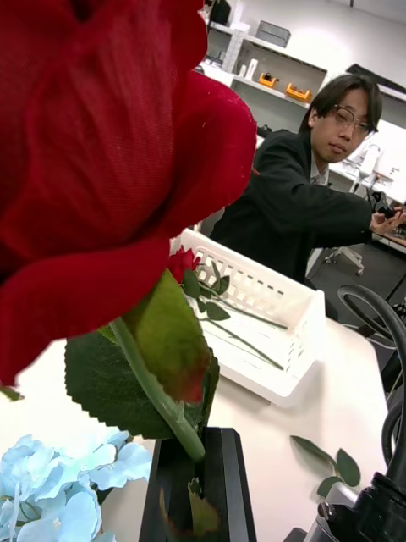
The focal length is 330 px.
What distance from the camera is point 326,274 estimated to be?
3393mm

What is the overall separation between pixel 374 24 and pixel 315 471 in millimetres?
5783

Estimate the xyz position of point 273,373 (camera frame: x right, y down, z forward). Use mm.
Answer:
(132, 187, 603)

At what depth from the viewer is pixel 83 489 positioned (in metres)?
0.261

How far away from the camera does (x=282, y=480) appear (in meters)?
0.437

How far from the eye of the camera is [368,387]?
68.4 centimetres

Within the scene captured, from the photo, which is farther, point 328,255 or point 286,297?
point 328,255

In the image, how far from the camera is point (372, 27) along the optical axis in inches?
174.71

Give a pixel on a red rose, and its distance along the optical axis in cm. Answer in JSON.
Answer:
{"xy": [181, 262], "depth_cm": 65.3}

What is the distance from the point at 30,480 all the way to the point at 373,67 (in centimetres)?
584.4

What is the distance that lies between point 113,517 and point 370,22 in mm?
5955

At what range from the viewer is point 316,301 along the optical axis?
683mm

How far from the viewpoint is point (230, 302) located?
2.498 ft

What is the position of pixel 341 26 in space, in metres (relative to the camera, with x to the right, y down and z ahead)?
(1.943, -3.393, 4.546)

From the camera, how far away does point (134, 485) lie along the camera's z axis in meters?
0.369

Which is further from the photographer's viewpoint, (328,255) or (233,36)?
(233,36)

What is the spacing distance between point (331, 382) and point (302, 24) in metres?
5.623

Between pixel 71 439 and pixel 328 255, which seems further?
pixel 328 255
